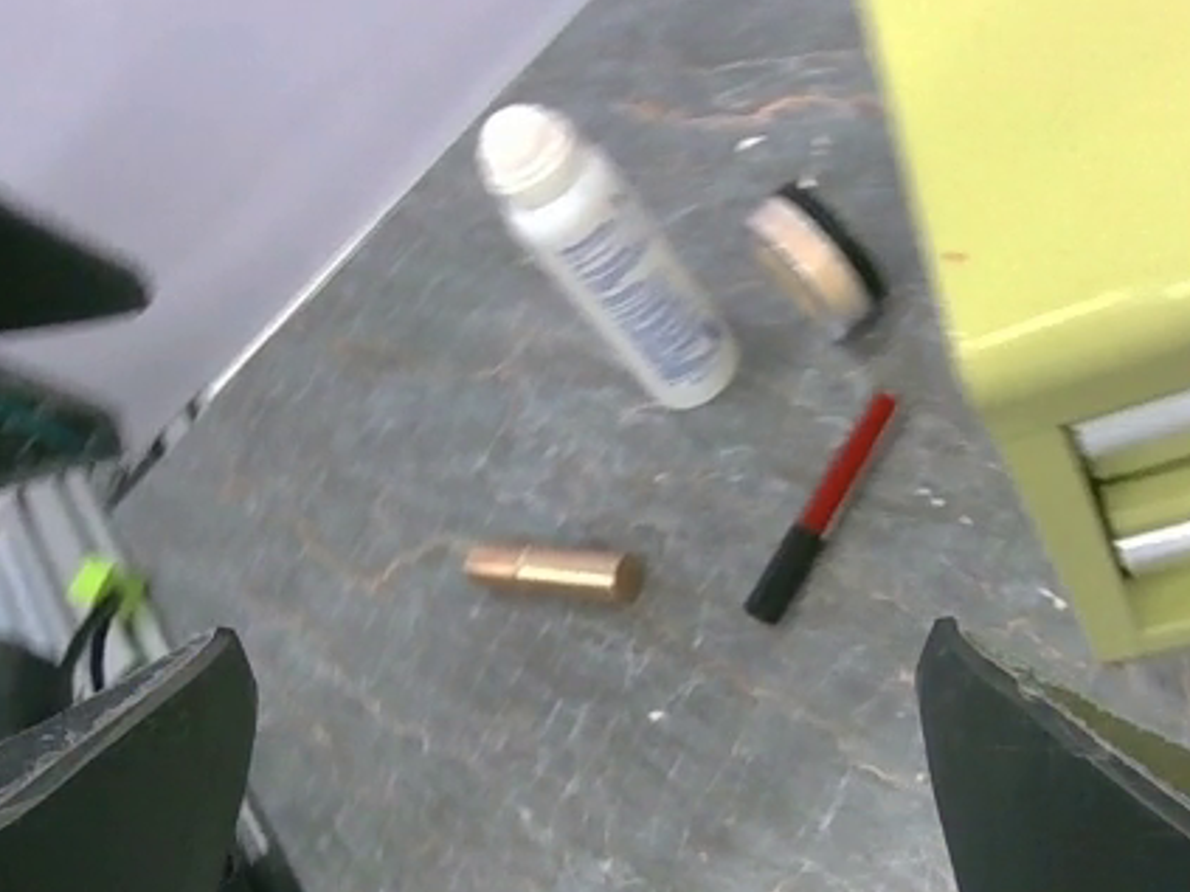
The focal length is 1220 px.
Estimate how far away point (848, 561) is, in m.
0.455
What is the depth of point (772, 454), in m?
0.496
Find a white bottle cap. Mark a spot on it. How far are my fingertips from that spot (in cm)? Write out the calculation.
Where the fingertips would meet: pixel (582, 659), depth ~ 15.0 cm
White bottle cap: pixel (524, 139), depth ~ 42.2 cm
Forward = object depth - fingertip depth = 42.2 - 15.0 = 27.2 cm
Right of the fingertips ~ -2.3 cm
Down from the fingertips ~ -15.0 cm
Distance = sqrt(forward**2 + right**2 + down**2) = sqrt(27.2**2 + (-2.3)**2 + (-15.0)**2) = 31.1 cm
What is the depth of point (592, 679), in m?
0.488
